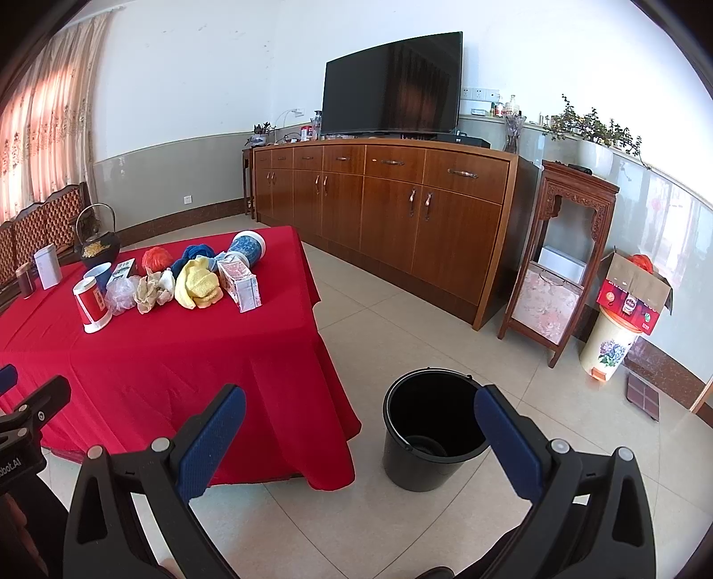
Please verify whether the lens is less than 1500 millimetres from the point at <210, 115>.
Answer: Nope
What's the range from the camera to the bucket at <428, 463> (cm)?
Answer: 43 centimetres
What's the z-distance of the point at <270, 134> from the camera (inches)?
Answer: 94 inches
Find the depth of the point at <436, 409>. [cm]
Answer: 65 centimetres
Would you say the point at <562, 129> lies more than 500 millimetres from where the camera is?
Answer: Yep
